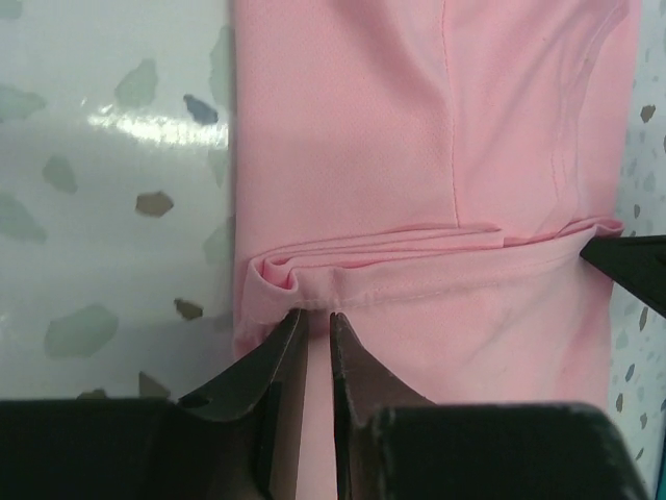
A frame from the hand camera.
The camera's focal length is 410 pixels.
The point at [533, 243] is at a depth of 0.21 m.
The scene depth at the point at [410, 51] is 0.15 m.
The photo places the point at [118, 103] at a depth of 0.11 m.
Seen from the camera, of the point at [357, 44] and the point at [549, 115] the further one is the point at [549, 115].
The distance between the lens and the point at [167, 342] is 0.13 m.
